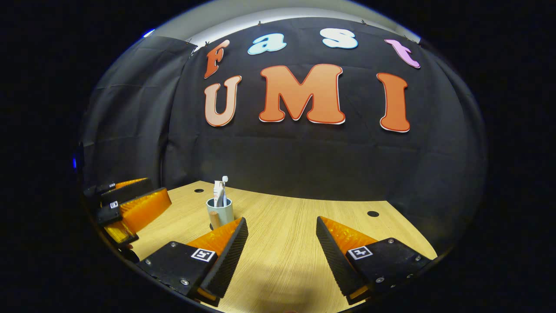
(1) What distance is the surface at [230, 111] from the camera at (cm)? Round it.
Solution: 55 centimetres.
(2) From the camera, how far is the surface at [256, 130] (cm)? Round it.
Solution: 52 centimetres.
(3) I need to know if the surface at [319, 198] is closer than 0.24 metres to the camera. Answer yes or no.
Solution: No.
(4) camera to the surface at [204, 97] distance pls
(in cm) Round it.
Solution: 58 centimetres.
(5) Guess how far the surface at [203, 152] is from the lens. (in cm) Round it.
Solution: 65 centimetres.
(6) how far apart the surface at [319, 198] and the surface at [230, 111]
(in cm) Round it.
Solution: 55 centimetres.
